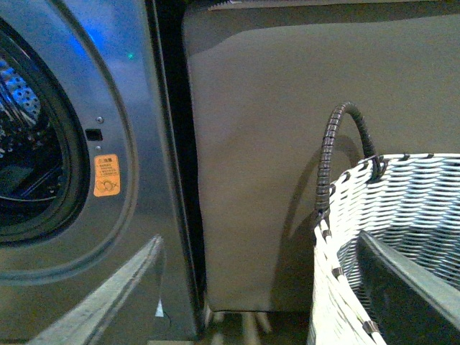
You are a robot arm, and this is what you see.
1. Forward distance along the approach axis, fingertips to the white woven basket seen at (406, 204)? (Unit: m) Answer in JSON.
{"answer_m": 0.241}
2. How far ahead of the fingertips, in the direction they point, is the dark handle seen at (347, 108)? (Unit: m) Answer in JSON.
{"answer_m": 0.193}
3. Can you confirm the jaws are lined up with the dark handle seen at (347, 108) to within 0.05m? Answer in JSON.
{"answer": false}
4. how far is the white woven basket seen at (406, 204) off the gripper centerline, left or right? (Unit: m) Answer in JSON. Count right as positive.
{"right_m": 0.231}
